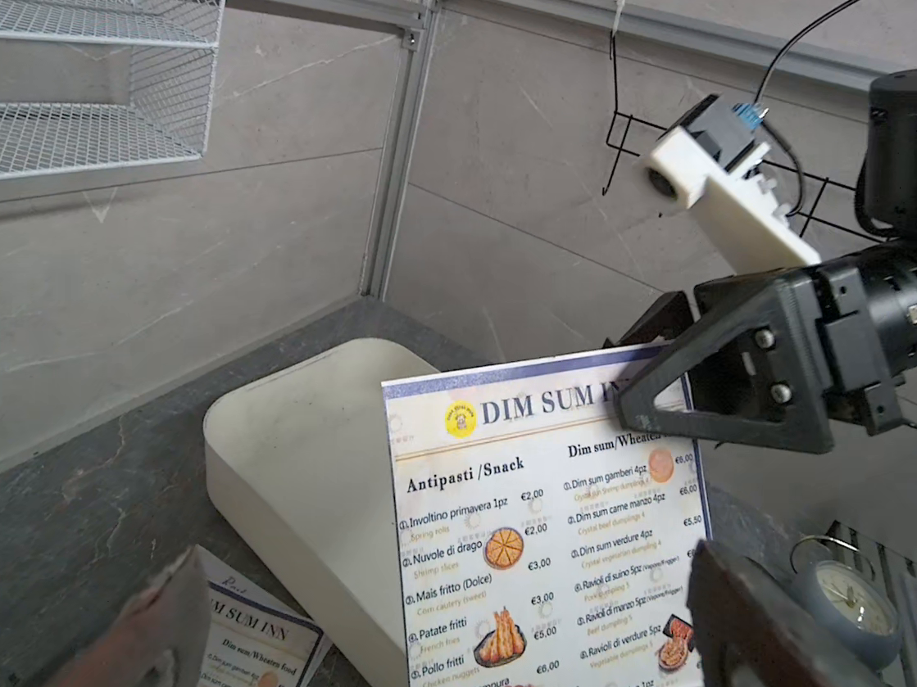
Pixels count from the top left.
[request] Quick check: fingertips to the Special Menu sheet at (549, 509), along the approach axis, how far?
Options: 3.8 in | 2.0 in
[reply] 3.8 in
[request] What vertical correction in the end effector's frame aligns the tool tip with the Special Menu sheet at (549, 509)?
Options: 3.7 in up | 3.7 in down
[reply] 3.7 in down
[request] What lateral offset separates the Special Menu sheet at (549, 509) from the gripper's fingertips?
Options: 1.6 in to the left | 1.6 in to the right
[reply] 1.6 in to the right
